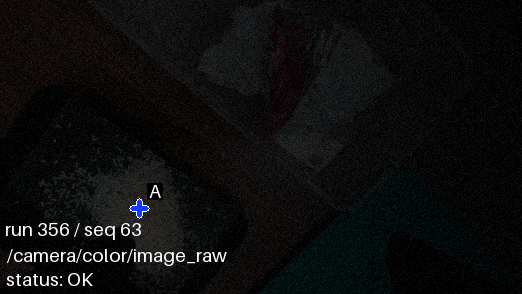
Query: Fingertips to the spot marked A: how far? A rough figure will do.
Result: 284mm
